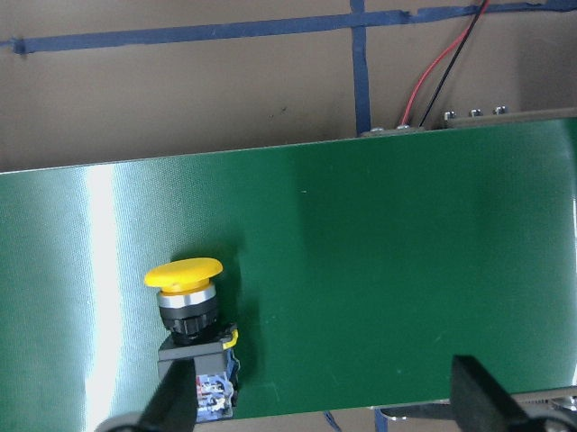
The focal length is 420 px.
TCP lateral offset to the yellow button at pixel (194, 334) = 61 mm left.
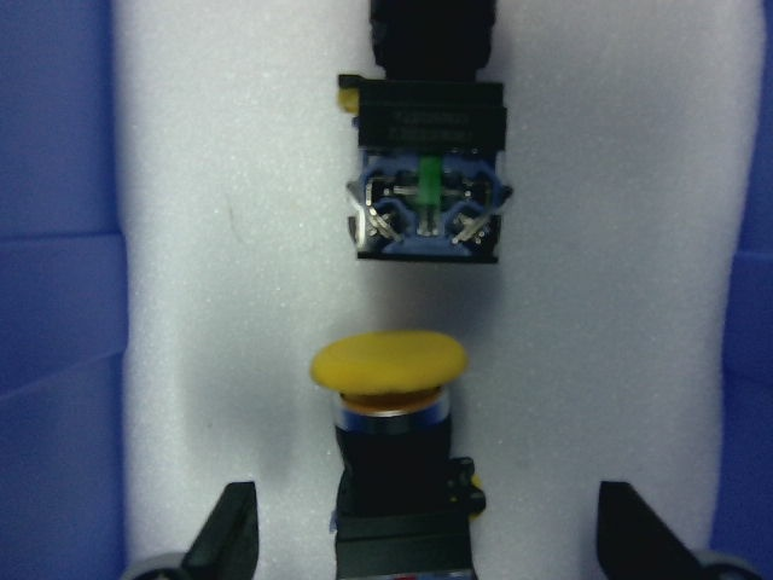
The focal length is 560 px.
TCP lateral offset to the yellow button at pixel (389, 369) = 12 mm left.
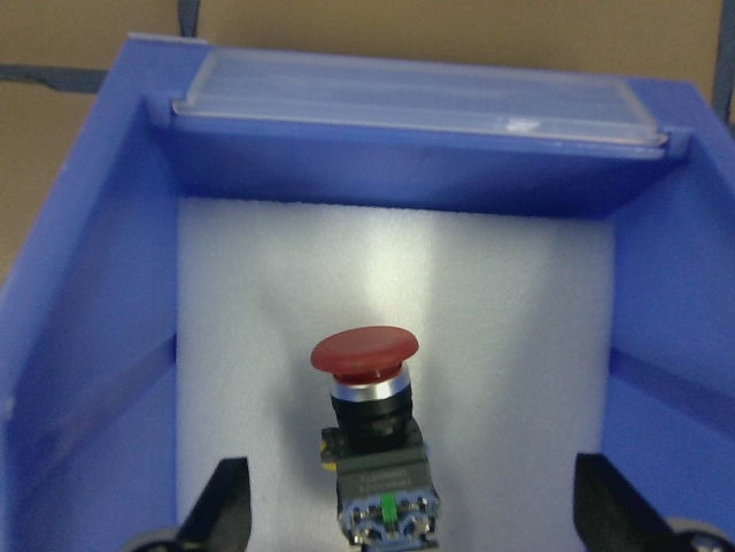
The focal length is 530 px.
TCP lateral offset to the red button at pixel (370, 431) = 12 mm left.
